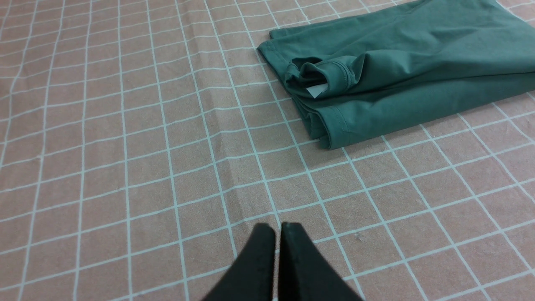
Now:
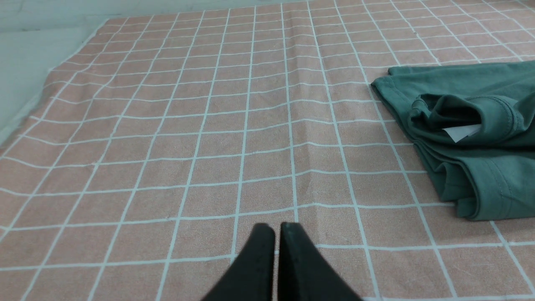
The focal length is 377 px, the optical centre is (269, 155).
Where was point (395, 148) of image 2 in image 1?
[279, 104]
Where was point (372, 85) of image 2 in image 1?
[258, 49]
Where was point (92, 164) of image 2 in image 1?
[38, 157]
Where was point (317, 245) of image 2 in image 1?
[233, 187]
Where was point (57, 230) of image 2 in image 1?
[30, 216]
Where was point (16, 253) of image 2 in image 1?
[3, 240]
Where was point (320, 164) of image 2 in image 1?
[227, 126]
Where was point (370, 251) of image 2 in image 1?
[268, 182]
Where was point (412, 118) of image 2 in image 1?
[287, 81]
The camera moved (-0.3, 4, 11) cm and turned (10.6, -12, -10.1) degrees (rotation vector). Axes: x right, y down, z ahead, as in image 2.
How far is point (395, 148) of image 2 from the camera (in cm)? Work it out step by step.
In image 1: (279, 104)
Lens distortion: small
With the camera's turn undone = (279, 104) rotated by (-10.6, 12, 10.1) degrees = (362, 183)
Disparity in y = 183 - 148 = 35 px
Pixels from centre = 183 - 155 = 28 px
Depth = (focal length * move down - pixels from centre * move ahead) / disparity = (377 * 4 - 28 * 11) / 35 = (1508 - 308) / 35 = 1200 / 35 = 34.3 cm
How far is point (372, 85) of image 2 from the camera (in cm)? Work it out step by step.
In image 1: (258, 49)
Lens distortion: small
With the camera's turn undone = (258, 49) rotated by (-10.6, 12, 10.1) degrees = (349, 127)
Disparity in y = 127 - 85 = 42 px
Pixels from centre = 127 - 155 = -28 px
Depth = (focal length * move down - pixels from centre * move ahead) / disparity = (377 * 4 - (-28) * 11) / 42 = (1508 - (-308)) / 42 = 1816 / 42 = 43.2 cm
